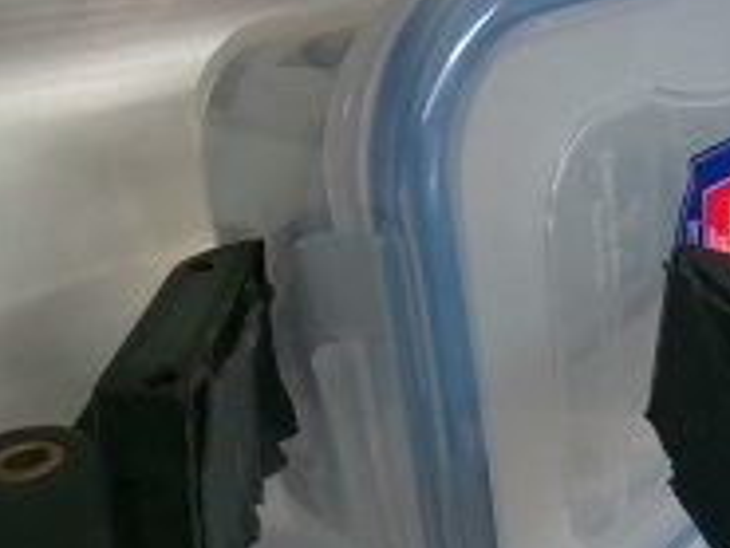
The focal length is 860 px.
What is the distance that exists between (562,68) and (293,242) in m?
0.034

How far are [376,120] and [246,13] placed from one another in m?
0.110

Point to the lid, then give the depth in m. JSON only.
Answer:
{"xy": [578, 266], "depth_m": 0.096}

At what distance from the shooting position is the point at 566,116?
8.9 centimetres

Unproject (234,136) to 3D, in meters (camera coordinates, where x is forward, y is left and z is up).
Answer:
(0.106, 0.016, 0.017)

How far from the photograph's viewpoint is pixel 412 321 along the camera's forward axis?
8.3 cm

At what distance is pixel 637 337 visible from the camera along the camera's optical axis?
0.109 m

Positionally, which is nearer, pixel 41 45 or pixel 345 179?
pixel 345 179

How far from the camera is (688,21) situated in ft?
0.323

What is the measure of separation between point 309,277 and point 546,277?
0.025 meters

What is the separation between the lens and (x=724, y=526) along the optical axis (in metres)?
0.087

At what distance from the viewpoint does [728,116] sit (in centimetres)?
11.1

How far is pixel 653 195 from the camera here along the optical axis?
0.102m

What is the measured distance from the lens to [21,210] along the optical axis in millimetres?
137

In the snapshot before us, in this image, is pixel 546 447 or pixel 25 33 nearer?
pixel 546 447

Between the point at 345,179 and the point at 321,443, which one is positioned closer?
the point at 345,179

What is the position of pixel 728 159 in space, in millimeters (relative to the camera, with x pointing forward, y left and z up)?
(115, -49, 15)

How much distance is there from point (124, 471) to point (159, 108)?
3.83 inches
